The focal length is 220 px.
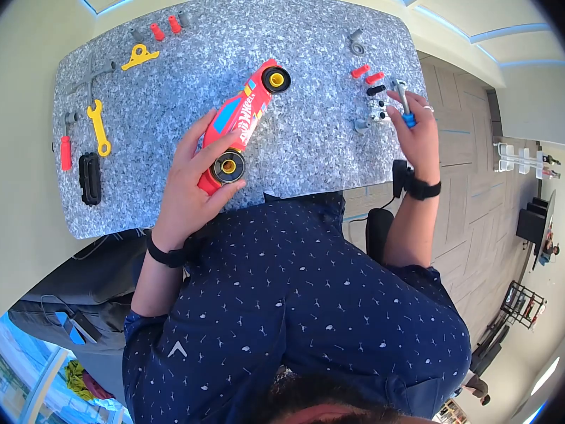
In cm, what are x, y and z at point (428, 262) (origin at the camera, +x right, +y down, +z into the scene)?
(29.7, 10.2, 36.0)

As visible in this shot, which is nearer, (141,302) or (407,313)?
(407,313)

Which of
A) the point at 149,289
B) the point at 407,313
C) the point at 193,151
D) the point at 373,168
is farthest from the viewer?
the point at 373,168

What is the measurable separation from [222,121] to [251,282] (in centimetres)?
21.5

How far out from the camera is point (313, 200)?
19.91 inches

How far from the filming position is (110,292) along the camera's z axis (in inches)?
20.04

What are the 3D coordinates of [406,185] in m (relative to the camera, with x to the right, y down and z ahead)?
(0.229, -0.048, 0.351)

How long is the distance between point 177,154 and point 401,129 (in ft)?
1.15

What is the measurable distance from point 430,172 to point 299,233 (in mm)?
243

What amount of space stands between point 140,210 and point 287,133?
337 millimetres

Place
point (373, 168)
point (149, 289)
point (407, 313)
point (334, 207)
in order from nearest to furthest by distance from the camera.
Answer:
1. point (407, 313)
2. point (149, 289)
3. point (373, 168)
4. point (334, 207)

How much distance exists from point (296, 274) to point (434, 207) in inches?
11.27

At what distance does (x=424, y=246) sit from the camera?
0.35 m

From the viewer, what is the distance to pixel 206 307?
210 millimetres

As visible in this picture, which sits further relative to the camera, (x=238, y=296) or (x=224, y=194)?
(x=224, y=194)

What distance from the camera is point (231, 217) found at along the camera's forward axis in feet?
1.25

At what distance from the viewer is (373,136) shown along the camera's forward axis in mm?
444

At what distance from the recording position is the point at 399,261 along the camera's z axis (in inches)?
15.15

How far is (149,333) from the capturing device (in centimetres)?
25.8

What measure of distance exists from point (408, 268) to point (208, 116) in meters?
0.43

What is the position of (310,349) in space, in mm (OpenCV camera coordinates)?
(27, 125, 168)

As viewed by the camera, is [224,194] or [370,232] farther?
[370,232]

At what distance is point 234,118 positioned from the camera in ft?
0.89
